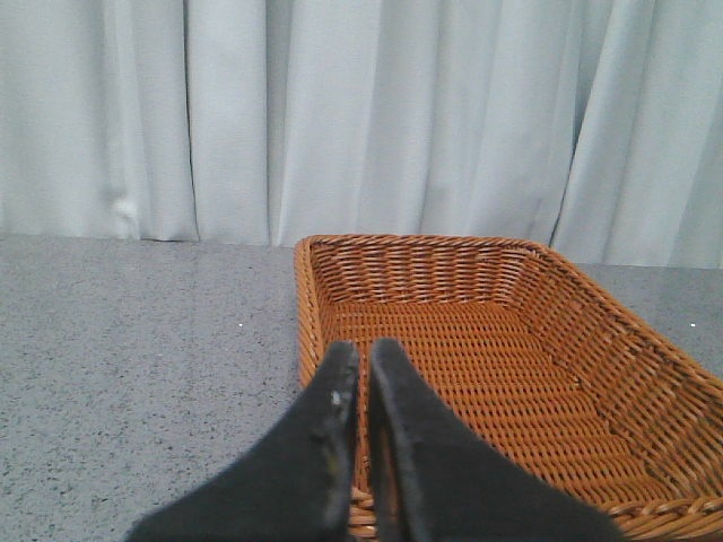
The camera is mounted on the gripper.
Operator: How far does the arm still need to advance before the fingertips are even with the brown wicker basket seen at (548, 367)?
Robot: Approximately 27.1 centimeters.
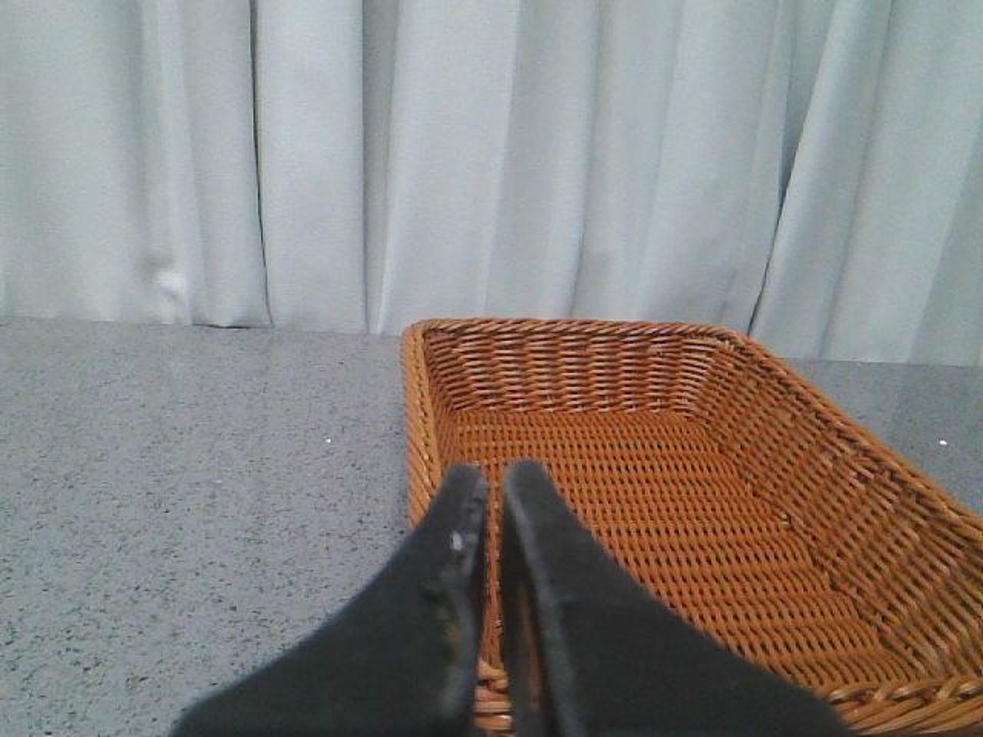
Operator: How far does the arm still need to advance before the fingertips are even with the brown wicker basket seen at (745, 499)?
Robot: Approximately 27.1 centimeters.
